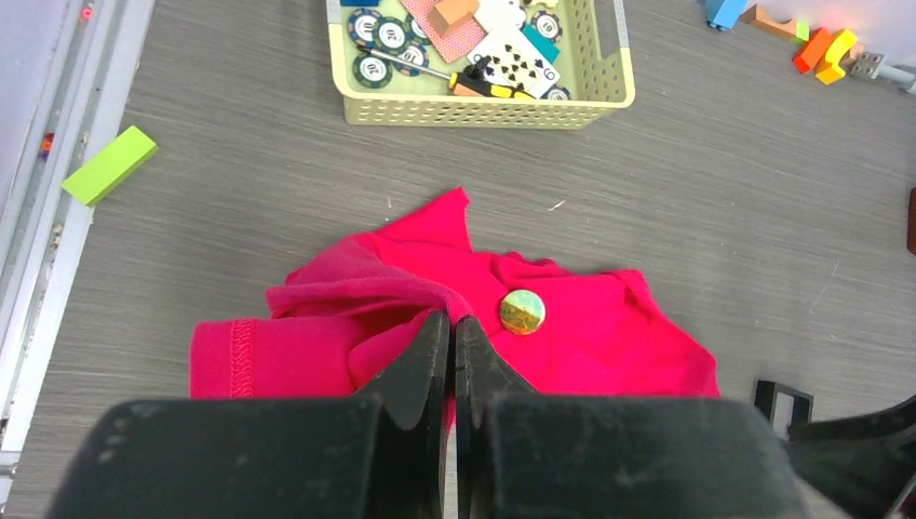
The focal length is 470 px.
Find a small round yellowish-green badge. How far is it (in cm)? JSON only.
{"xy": [521, 311], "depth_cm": 44.7}
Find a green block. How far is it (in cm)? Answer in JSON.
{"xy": [108, 165], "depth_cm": 38.7}
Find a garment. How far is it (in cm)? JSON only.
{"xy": [604, 342], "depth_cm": 49.8}
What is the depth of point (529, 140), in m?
0.523
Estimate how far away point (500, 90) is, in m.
0.488
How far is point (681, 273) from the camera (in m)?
0.563
